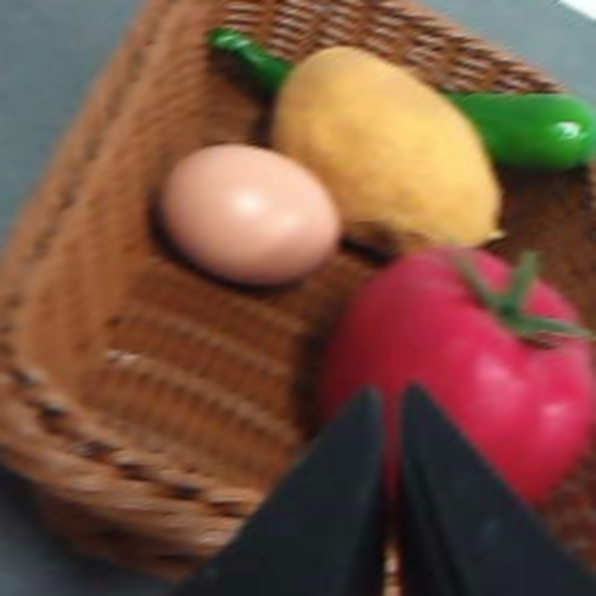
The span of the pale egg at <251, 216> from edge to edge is 2.4 inches.
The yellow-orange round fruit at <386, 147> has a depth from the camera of 14.5 inches.
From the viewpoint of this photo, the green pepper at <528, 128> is 17.0 inches away.
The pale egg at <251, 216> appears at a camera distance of 13.0 inches.
